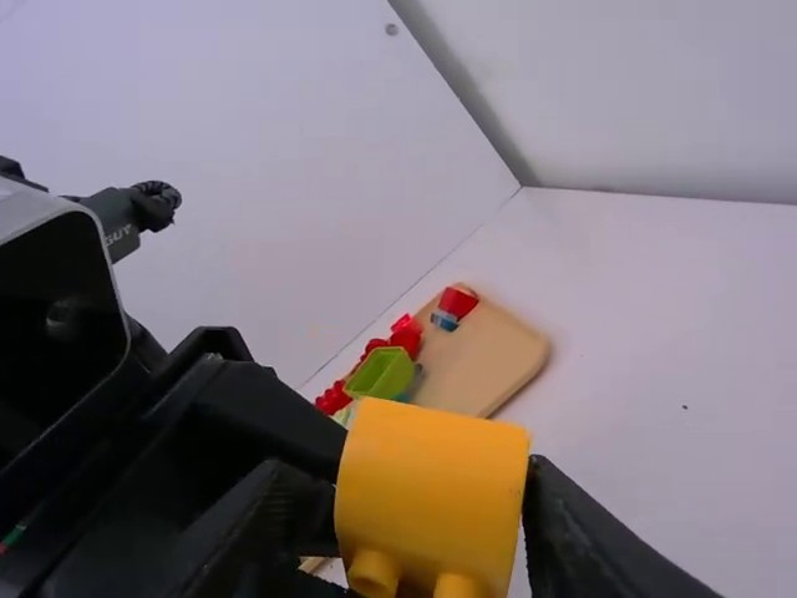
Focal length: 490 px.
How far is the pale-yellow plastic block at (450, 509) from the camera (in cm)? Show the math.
True span ≈ 3.2 cm
Edges: (337, 493), (518, 519)
Span in the image = sqrt((518 - 337)^2 + (519 - 493)^2) = 183 px
Depth = focal length * true span / span in the image = 490 * 3.2 / 183 = 8.6 cm
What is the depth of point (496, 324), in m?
0.518
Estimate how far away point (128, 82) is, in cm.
60.9
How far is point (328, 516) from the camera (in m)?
0.140
